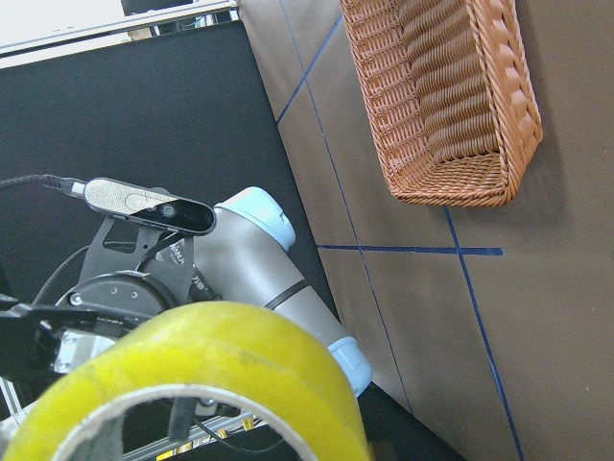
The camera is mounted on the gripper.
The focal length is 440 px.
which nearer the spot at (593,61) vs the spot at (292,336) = spot at (292,336)
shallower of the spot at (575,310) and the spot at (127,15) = spot at (575,310)
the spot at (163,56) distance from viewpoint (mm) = 1303
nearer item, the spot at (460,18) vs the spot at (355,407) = spot at (355,407)
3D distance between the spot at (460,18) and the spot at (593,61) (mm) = 154
